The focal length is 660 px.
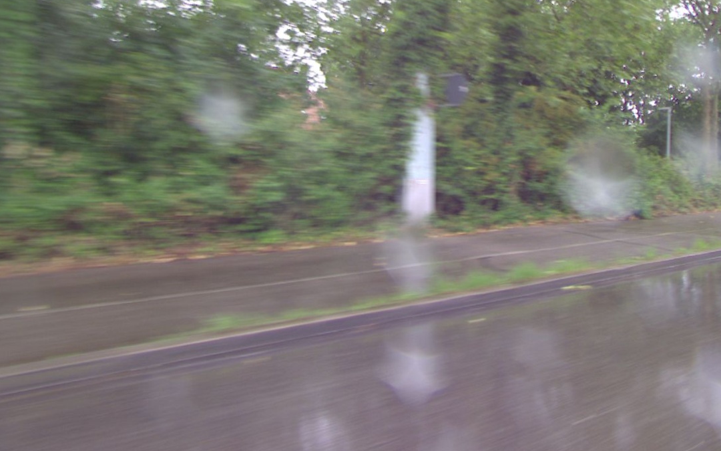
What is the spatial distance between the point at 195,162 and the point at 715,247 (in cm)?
892

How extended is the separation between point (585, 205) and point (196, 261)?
9758 mm

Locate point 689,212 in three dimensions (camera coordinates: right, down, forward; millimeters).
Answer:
(9216, -345, 18122)

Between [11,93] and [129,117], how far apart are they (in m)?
1.57

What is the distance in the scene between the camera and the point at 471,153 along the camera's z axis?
14858mm

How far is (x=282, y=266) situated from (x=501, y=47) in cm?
812

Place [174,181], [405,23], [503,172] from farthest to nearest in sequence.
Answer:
1. [503,172]
2. [405,23]
3. [174,181]

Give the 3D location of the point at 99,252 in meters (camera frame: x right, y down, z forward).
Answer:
(-3.32, 0.33, 8.76)

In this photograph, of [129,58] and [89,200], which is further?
[129,58]

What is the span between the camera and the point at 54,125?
399 inches

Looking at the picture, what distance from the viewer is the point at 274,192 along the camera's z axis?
10.2 meters

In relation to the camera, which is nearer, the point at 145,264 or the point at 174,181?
the point at 145,264

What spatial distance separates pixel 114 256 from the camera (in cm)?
876

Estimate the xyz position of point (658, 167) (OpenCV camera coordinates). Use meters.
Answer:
(8.30, -1.53, 17.97)

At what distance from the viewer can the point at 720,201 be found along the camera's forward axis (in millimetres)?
20009

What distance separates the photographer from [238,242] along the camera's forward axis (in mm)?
9968

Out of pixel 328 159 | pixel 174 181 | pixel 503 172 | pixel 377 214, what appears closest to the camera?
pixel 174 181

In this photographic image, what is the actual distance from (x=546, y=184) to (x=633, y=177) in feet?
11.9

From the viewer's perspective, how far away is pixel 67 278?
25.6 ft

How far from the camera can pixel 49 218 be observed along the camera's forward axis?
863 centimetres

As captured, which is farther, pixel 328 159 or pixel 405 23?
pixel 405 23

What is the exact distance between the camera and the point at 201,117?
1020 centimetres

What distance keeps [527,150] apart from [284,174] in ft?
22.0
